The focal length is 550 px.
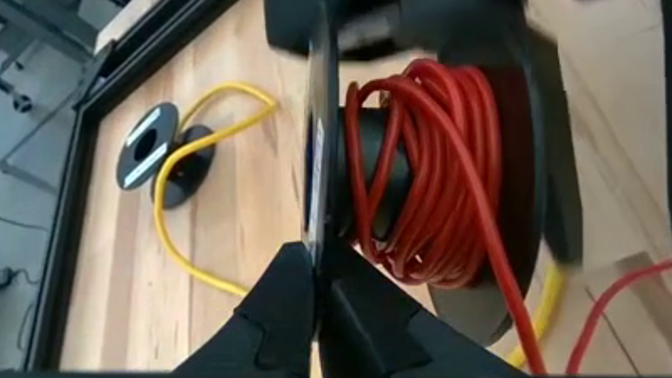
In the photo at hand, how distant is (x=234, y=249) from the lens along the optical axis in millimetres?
311

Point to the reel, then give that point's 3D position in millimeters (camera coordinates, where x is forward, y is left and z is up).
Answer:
(430, 148), at (106, -18, 8)

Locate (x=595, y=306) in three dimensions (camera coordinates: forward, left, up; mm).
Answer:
(190, -84, -38)

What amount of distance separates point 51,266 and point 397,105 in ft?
1.27

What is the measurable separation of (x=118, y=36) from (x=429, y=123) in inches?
22.38

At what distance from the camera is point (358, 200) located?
0.10 metres

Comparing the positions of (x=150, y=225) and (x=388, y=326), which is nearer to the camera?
(x=388, y=326)

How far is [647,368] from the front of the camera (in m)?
0.17

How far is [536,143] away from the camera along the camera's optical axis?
0.10 metres

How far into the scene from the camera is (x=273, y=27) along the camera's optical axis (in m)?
0.18

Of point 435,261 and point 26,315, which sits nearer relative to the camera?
point 435,261

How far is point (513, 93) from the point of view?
10.3 cm

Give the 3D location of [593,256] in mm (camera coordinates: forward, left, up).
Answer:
(197, -86, -23)

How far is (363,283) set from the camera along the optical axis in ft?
0.27

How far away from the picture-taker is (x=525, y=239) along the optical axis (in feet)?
0.33

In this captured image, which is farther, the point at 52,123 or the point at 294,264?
the point at 52,123

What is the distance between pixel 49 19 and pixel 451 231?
256.1cm

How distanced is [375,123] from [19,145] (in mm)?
3559
